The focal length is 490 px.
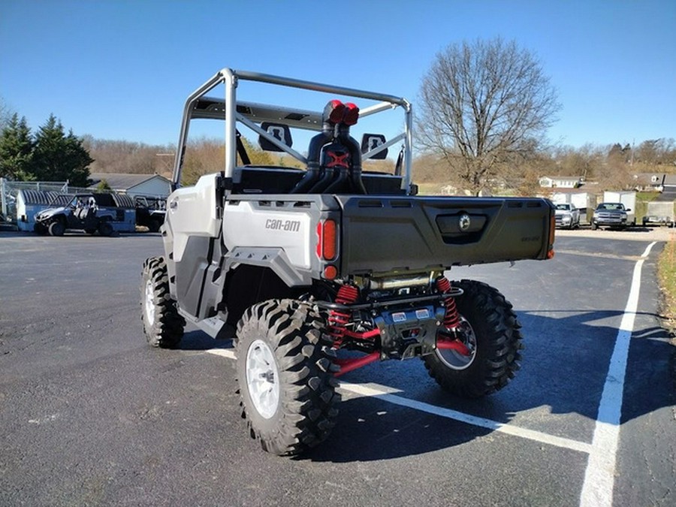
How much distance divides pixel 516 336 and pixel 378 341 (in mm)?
1313

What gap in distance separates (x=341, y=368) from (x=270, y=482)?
846 millimetres

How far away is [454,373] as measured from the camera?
436cm

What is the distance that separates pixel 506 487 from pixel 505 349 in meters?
1.31

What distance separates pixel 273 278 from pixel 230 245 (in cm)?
45

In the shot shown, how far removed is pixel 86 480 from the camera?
9.70 ft

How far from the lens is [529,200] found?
3693 mm

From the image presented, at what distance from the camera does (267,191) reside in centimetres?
430

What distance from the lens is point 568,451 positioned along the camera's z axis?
3408 millimetres

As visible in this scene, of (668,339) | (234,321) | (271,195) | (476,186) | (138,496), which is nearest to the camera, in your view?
(138,496)

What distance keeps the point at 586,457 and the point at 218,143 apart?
149 inches

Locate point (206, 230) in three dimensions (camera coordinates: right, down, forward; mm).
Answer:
(-1123, -198, 4176)

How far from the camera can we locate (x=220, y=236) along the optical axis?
13.3 ft

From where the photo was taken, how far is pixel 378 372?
495 cm

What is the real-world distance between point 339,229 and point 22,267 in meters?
11.5

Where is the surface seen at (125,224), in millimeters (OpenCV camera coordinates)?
(-10274, -1413, 23656)

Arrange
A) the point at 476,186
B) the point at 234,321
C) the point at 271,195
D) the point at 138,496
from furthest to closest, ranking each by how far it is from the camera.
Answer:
the point at 476,186 > the point at 234,321 > the point at 271,195 > the point at 138,496

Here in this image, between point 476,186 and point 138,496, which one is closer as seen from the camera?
point 138,496

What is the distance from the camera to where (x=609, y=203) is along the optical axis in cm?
3384

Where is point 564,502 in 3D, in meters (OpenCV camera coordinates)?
(1.30, 1.43, 2.81)

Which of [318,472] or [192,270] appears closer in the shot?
[318,472]

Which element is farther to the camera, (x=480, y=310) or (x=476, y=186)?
(x=476, y=186)

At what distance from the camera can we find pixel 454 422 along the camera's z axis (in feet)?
12.6
